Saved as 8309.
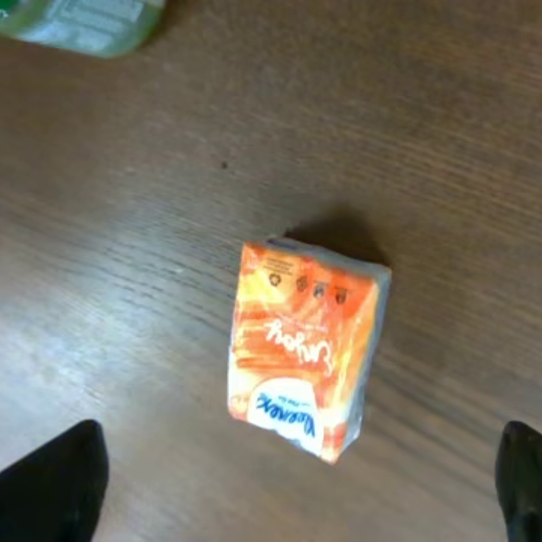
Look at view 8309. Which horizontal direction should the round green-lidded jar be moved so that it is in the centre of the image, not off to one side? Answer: right
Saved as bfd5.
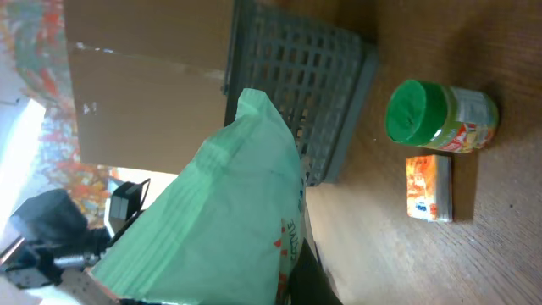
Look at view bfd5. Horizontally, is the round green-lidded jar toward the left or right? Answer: right
